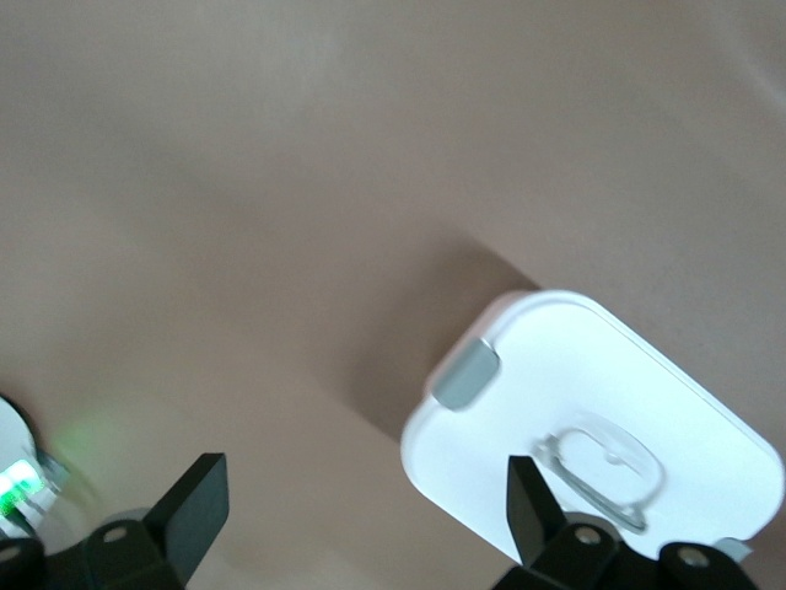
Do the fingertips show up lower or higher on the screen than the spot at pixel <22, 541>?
Higher.
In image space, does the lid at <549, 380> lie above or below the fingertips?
Above.
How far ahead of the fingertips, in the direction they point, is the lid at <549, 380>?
0.252 m.
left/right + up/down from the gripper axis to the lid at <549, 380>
Right by 0.144 m, then down by 0.030 m.
